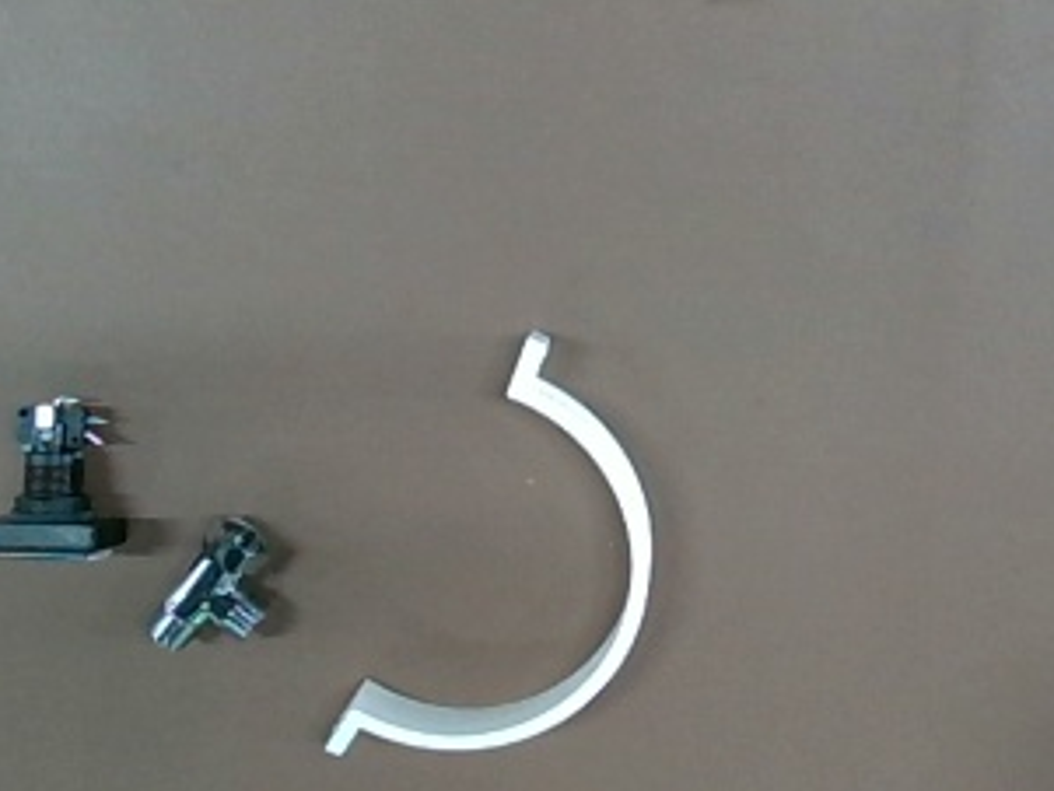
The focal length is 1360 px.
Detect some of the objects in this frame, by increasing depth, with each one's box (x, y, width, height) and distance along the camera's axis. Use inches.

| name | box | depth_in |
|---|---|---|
| small metal connector | [151, 518, 119, 133] | 21.9 |
| white curved plastic piece | [326, 332, 329, 424] | 22.3 |

